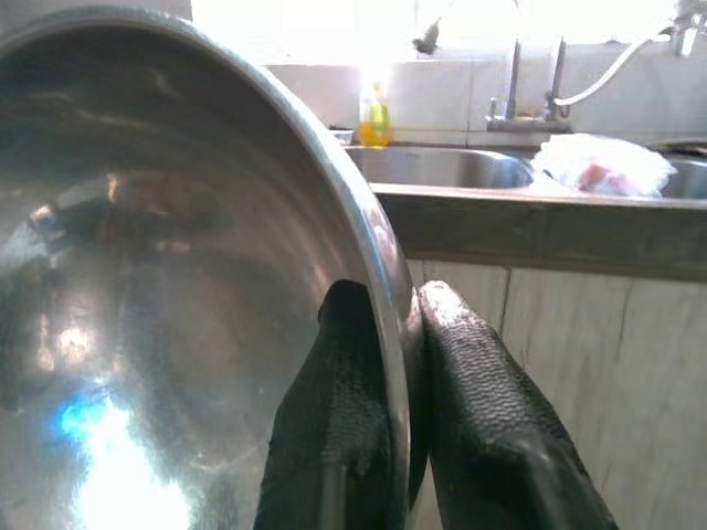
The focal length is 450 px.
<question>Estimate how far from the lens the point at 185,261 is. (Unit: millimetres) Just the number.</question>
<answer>131</answer>
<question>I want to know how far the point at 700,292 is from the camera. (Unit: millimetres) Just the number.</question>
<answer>530</answer>
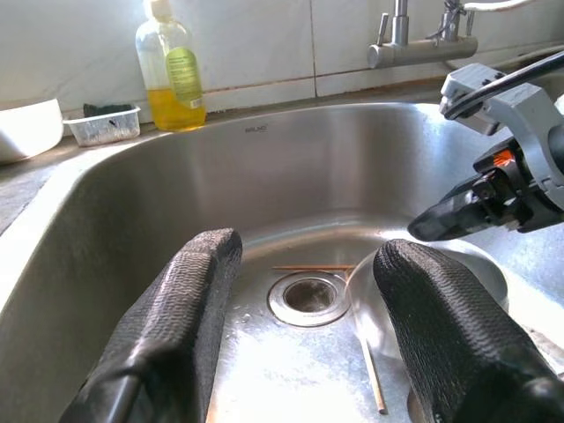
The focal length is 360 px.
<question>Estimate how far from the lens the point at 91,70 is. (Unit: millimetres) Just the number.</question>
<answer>447</answer>
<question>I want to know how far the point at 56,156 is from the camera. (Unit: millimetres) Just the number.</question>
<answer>385</answer>
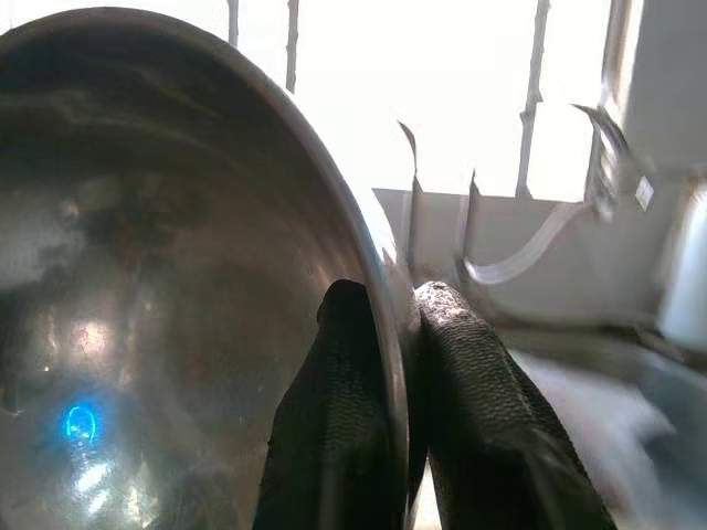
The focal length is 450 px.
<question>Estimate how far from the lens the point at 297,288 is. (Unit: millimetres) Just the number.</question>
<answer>115</answer>
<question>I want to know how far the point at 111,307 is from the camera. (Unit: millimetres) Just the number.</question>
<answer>139</answer>
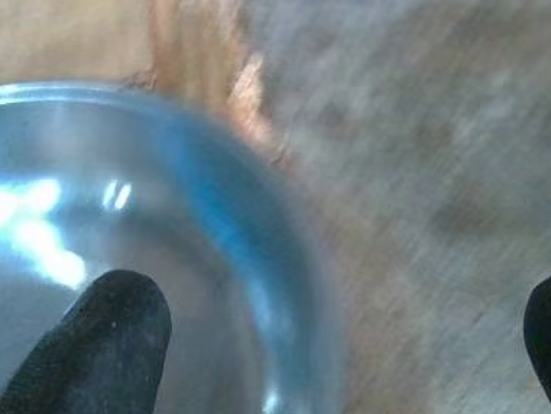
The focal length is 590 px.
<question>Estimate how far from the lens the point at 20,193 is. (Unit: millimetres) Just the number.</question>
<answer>174</answer>
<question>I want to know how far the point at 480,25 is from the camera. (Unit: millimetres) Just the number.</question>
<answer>235</answer>
